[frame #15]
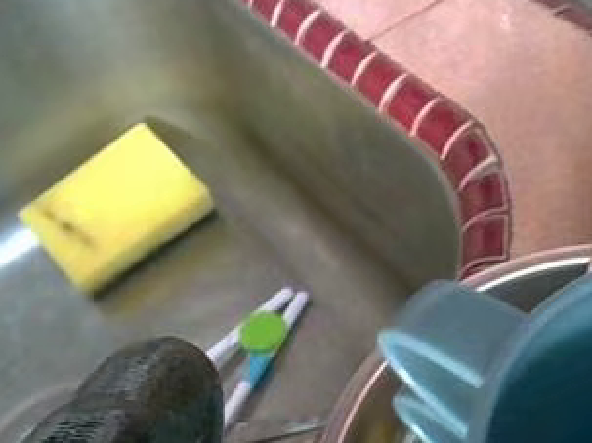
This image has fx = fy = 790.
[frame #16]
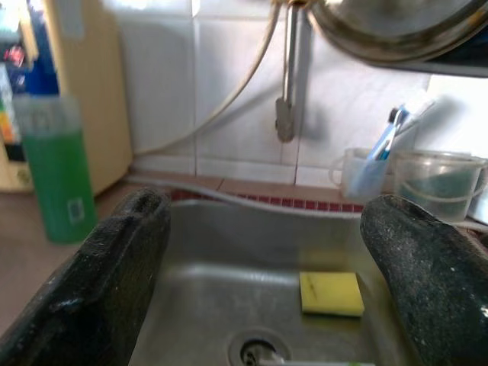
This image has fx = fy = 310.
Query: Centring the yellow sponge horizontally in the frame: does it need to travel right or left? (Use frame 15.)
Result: Right
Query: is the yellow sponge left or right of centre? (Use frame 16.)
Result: Right
